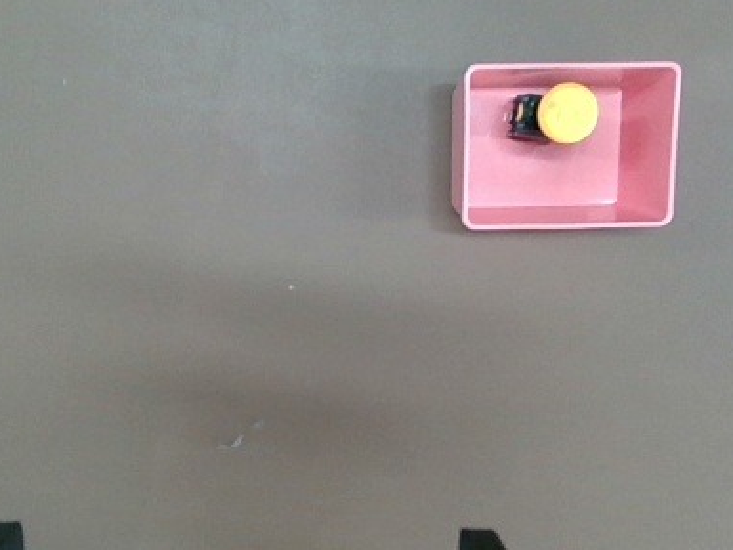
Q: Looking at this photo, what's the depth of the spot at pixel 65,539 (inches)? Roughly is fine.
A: 23 in
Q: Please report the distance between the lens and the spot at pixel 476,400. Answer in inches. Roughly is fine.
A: 24 in
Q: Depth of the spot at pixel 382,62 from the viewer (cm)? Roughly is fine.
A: 55 cm
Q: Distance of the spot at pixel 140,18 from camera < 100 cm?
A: yes
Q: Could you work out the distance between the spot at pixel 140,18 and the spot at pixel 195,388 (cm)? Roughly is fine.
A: 29 cm
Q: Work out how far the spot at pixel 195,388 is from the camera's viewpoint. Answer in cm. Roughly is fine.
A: 58 cm
